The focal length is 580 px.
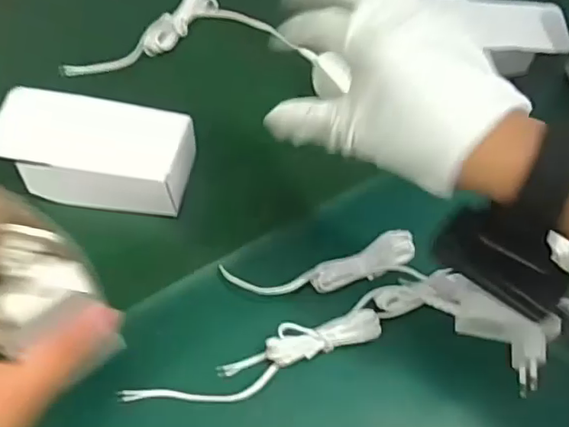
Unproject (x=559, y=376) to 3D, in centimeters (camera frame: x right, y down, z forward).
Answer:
(17.5, 10.3, 36.0)

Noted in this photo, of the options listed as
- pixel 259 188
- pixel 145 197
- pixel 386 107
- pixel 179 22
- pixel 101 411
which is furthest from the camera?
pixel 179 22

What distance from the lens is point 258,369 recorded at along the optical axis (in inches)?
14.72

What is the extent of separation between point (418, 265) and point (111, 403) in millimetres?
228

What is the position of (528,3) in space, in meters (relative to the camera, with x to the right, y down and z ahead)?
(0.211, -0.182, 0.504)

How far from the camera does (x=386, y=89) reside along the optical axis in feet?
0.894

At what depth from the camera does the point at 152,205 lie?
429 millimetres

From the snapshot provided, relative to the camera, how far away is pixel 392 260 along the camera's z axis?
40.9 centimetres

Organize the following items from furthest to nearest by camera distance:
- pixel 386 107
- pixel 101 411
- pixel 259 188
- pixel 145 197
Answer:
pixel 259 188, pixel 145 197, pixel 101 411, pixel 386 107

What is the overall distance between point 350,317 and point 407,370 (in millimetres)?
51

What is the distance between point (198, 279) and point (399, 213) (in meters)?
0.157

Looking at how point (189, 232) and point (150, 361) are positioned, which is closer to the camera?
point (150, 361)

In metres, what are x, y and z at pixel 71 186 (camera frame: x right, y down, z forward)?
(-0.159, -0.020, 0.434)

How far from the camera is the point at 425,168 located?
275 millimetres

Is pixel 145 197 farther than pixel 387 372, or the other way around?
pixel 145 197

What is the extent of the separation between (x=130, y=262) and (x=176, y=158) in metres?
0.103

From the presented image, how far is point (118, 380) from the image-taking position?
369 millimetres

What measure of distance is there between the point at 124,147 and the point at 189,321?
0.459 ft

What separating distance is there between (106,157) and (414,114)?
0.248 metres

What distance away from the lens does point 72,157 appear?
1.407 ft

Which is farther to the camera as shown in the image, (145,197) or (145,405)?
(145,197)

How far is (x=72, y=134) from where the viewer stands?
437mm

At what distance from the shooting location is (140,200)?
0.430 meters
